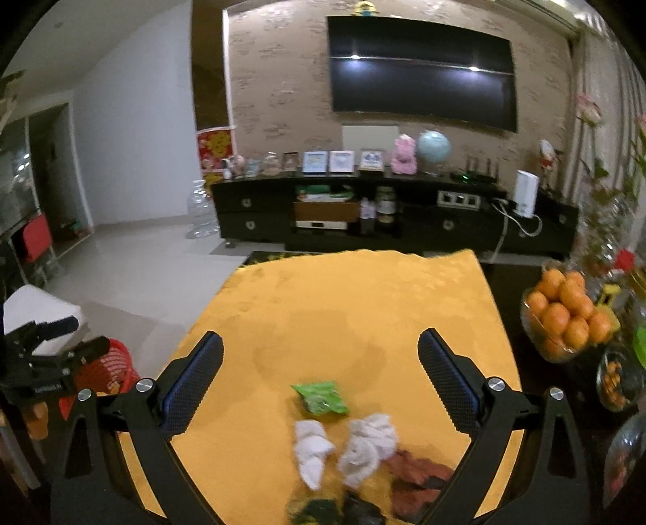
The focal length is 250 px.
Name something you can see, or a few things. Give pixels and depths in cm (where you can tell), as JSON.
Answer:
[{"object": "reddish-brown scrap", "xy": [420, 471]}, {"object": "yellow-covered desk", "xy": [343, 307], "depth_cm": 43.8}, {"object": "green wrapper", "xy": [321, 398], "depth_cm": 27.0}]

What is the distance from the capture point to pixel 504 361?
28.2 centimetres

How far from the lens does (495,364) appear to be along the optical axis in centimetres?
28.4

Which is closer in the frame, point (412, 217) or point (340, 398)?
point (340, 398)

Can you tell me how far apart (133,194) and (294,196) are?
79.56 inches

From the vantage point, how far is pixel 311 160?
126.4cm

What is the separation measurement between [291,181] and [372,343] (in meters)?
1.08

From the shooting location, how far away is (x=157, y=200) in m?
2.03

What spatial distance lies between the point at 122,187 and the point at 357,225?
2.57 m

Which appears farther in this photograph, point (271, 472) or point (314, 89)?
point (314, 89)

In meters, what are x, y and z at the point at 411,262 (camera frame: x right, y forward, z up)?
(0.211, 0.557, 0.008)

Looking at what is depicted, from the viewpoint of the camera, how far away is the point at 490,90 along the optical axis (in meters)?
0.98

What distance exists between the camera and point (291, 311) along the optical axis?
43.8cm

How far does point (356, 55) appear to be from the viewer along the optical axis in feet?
3.47

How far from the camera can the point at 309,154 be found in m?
1.26

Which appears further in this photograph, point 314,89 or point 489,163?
point 314,89

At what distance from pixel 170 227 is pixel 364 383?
2369 mm

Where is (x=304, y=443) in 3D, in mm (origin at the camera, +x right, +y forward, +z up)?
(-18, 216, -190)
